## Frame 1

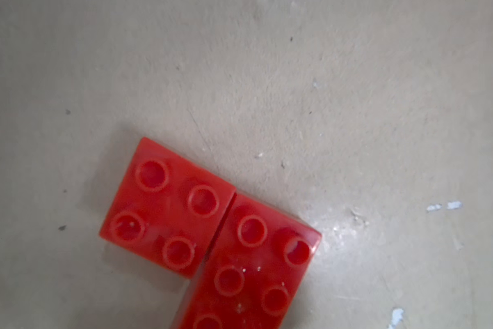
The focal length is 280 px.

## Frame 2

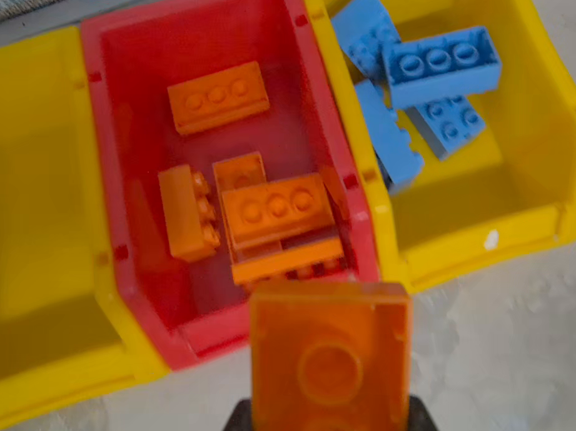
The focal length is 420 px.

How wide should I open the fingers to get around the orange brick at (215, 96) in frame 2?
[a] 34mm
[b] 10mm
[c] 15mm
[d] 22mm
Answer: a
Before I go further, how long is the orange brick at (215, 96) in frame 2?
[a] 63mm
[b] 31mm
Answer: a
